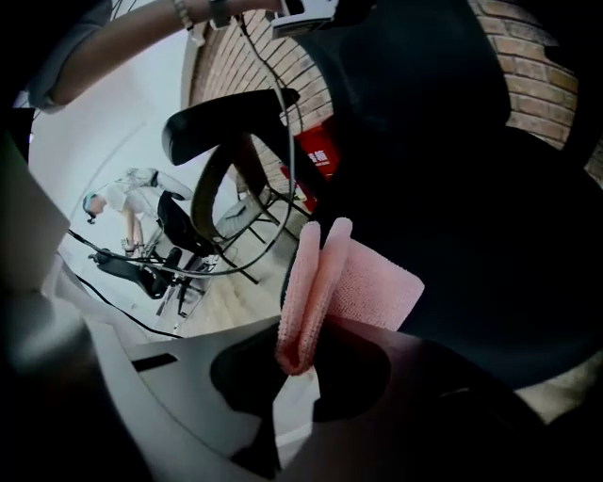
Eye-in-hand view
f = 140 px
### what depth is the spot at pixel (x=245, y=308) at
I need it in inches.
~31.5 in

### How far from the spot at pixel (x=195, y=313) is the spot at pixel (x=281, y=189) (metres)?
~1.493 m

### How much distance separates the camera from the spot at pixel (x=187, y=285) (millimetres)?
~1276 mm

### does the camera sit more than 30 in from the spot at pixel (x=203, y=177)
no

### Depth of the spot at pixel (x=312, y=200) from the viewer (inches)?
~35.6 in

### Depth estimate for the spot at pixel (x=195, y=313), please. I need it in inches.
~42.2 in

